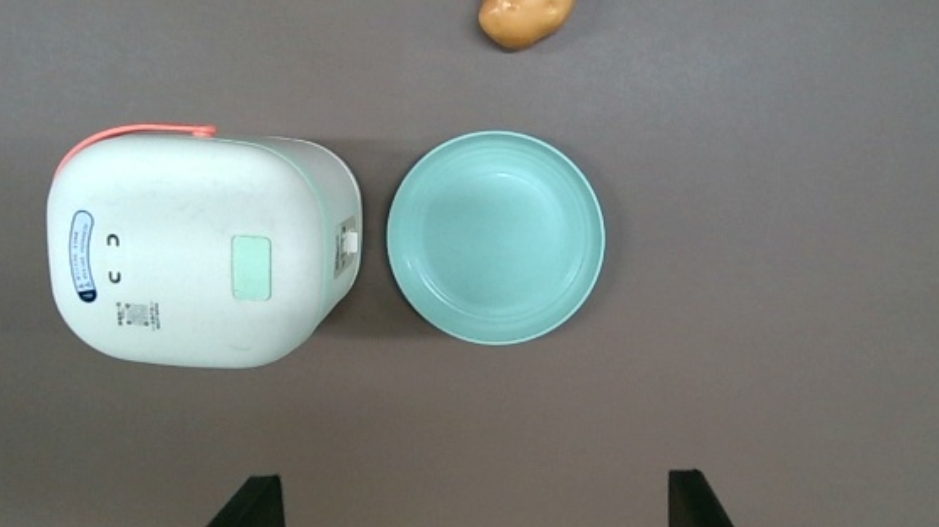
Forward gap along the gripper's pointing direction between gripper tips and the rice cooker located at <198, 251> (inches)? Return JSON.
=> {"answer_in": 11.0}
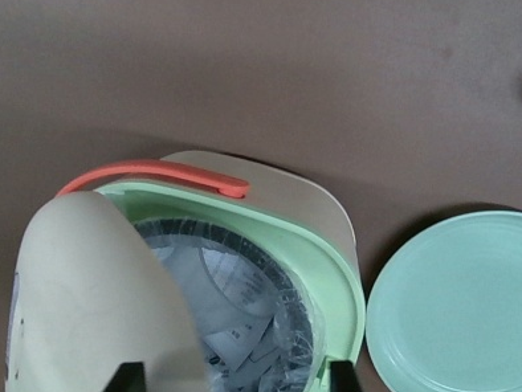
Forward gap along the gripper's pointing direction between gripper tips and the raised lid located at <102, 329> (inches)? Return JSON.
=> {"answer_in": 0.7}
